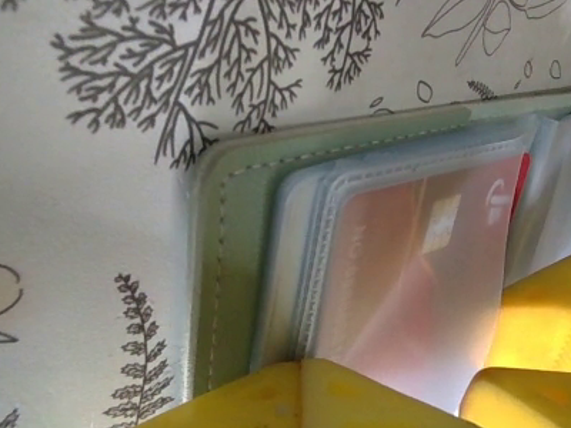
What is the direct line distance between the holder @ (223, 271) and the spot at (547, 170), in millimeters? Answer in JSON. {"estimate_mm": 88}
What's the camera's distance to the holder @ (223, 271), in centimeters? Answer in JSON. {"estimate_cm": 7.8}
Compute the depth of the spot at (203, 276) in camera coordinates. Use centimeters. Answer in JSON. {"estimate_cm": 7.6}
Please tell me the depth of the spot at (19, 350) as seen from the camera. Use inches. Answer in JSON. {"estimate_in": 2.6}
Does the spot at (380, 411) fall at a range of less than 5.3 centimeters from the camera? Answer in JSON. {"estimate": false}
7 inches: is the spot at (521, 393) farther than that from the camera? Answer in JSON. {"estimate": false}
